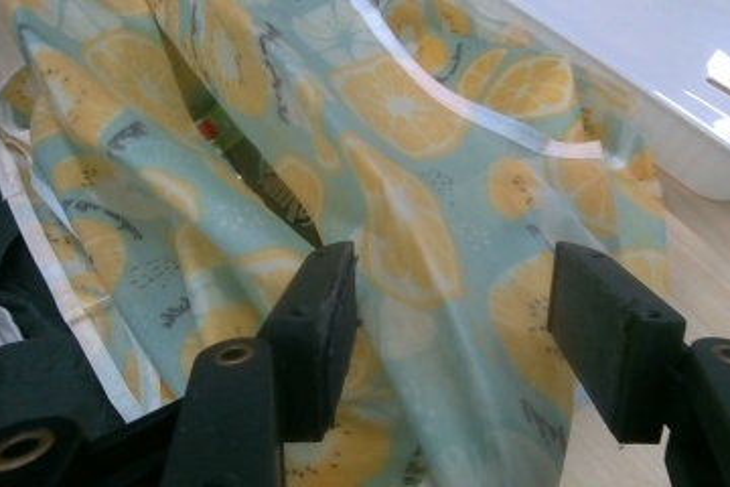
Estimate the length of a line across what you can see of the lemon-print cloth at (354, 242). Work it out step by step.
True size ≈ 27.3 cm
Edge pixels: (35, 242), (664, 242)
Size in the image = 664 - 35 = 629 px
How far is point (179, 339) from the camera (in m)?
0.17
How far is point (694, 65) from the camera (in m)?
0.25
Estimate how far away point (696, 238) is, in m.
0.20
